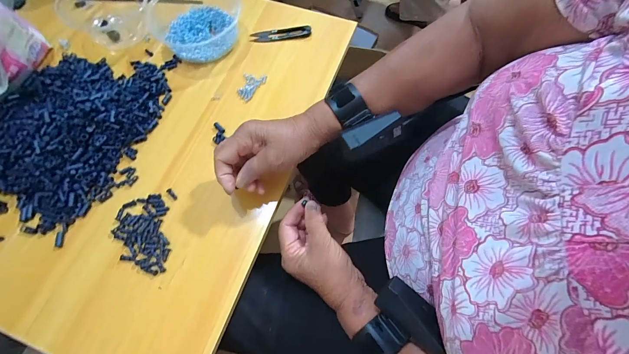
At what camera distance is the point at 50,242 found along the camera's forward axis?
1.190 feet

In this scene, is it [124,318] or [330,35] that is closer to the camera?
[124,318]

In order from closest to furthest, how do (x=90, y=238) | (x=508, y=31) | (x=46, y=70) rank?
(x=508, y=31), (x=90, y=238), (x=46, y=70)

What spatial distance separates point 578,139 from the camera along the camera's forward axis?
17.4cm

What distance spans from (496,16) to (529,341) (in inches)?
10.66

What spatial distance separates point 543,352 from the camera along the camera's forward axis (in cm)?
16.5

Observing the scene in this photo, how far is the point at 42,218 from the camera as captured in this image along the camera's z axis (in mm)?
369

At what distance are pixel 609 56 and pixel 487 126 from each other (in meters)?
0.078

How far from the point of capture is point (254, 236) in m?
0.363

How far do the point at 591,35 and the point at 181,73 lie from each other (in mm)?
489

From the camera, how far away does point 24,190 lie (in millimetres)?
372

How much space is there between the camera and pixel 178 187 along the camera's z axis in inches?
15.34

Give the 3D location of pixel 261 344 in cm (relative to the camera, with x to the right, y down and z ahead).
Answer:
(-6.2, 19.8, 34.2)

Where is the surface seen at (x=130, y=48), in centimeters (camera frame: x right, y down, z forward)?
(-30.6, -21.3, 48.3)

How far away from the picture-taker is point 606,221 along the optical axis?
0.508 feet

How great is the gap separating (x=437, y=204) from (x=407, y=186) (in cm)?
7.1

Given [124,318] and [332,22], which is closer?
[124,318]

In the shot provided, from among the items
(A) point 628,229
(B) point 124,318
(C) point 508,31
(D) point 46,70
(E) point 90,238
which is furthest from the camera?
(D) point 46,70

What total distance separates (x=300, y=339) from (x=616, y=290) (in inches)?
11.60

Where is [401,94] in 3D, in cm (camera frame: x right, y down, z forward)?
(9.7, -9.2, 32.4)

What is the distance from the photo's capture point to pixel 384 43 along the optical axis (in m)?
1.203

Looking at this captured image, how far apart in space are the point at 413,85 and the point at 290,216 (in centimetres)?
20.7

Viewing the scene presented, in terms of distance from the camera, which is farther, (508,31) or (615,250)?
(508,31)
